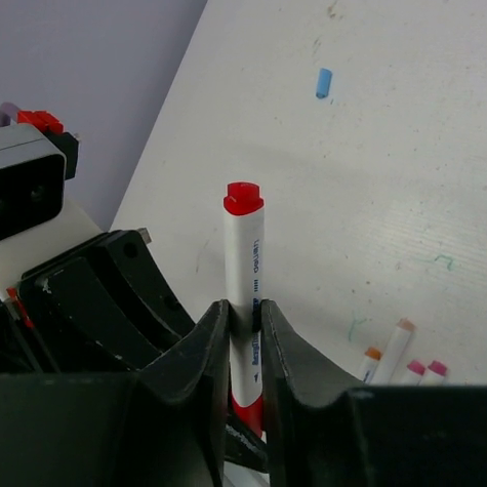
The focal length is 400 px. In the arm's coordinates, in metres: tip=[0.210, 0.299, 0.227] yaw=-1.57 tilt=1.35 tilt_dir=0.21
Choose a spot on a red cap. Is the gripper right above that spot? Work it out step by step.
Red cap: at (243, 200)
Going straight down, the gripper lands at: (443, 353)
Offset right in the image ≈ 0.026 m (as if seen from straight overhead; perspective puts the point's pixel left of the landing spot)
Offset up in the image ≈ 0.020 m
Image right, in the arm's axes = (cos(yaw), sin(yaw)) = (cos(-1.57), sin(-1.57)) = (0.001, -1.000)
Image up, in the arm's axes = (-sin(yaw), cos(yaw)) = (1.000, 0.001)
Move = offset right × image right + offset up × image up = 0.026 × (0.001, -1.000) + 0.020 × (1.000, 0.001) = (0.020, -0.026) m
Target = tip + move = (0.210, 0.299) + (0.020, -0.026) = (0.230, 0.273) m
Length of the move = √(0.020² + (-0.026)²) = 0.033 m
Lined up (within 0.02 m)? 0.033 ≥ 0.02, so no
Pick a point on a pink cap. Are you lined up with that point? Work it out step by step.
Pink cap: at (414, 366)
Going straight down, the gripper lands at: (443, 353)
Offset right in the image ≈ -0.020 m
Offset up in the image ≈ -0.008 m
Image right, in the arm's axes = (cos(yaw), sin(yaw)) = (cos(-1.57), sin(-1.57)) = (0.001, -1.000)
Image up, in the arm's axes = (-sin(yaw), cos(yaw)) = (1.000, 0.001)
Move = offset right × image right + offset up × image up = -0.020 × (0.001, -1.000) + (-0.008) × (1.000, 0.001) = (-0.008, 0.020) m
Target = tip + move = (0.210, 0.299) + (-0.008, 0.020) = (0.202, 0.319) m
Length of the move = √((-0.008)² + 0.020²) = 0.022 m
Lined up (within 0.02 m)? 0.022 ≥ 0.02, so no
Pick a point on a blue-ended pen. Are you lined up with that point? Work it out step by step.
Blue-ended pen: at (325, 74)
Going straight down, the gripper lands at: (443, 353)
Offset right in the image ≈ -0.068 m
Offset up in the image ≈ 0.306 m
Image right, in the arm's axes = (cos(yaw), sin(yaw)) = (cos(-1.57), sin(-1.57)) = (0.001, -1.000)
Image up, in the arm's axes = (-sin(yaw), cos(yaw)) = (1.000, 0.001)
Move = offset right × image right + offset up × image up = -0.068 × (0.001, -1.000) + 0.306 × (1.000, 0.001) = (0.306, 0.068) m
Target = tip + move = (0.210, 0.299) + (0.306, 0.068) = (0.516, 0.367) m
Length of the move = √(0.306² + 0.068²) = 0.313 m
Lined up (within 0.02 m)? 0.313 ≥ 0.02, so no
